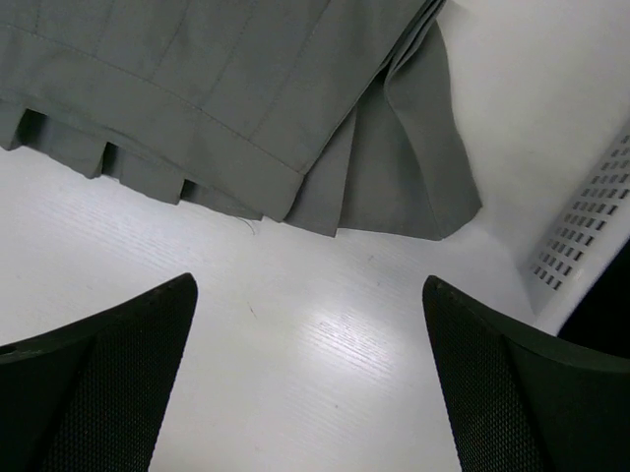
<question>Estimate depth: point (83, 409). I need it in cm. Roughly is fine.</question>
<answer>approx. 8 centimetres</answer>
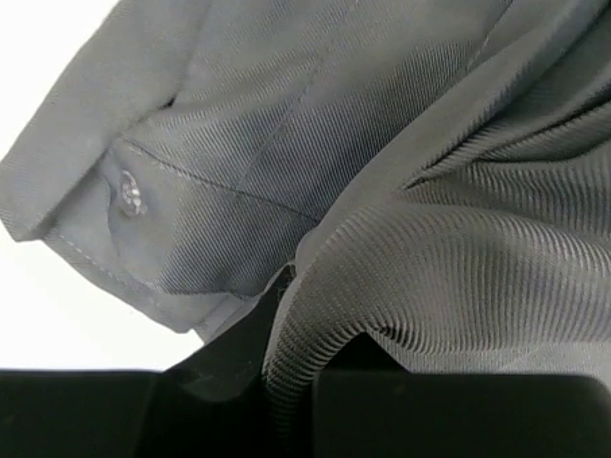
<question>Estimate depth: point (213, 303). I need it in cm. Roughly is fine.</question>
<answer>approx. 21 centimetres</answer>
